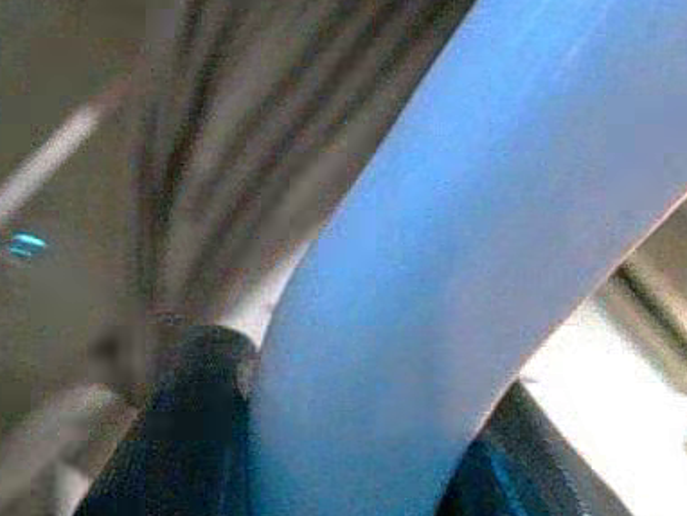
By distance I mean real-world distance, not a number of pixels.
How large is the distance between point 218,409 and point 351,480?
1.5 centimetres

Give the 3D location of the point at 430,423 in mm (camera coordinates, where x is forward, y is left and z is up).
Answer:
(67, -8, -15)

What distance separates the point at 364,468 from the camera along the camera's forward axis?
0.223ft

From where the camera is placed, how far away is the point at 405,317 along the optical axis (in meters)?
0.06

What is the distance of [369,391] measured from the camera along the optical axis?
65mm

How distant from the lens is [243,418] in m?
0.07

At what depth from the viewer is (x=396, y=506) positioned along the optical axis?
70 mm

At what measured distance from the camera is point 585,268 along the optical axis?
0.07 metres

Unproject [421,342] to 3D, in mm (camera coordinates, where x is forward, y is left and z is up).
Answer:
(64, -7, -7)

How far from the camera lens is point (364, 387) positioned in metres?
0.07

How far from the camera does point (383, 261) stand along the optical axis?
6.3cm

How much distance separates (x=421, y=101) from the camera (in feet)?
0.21

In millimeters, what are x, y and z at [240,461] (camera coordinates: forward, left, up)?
(61, 9, -18)
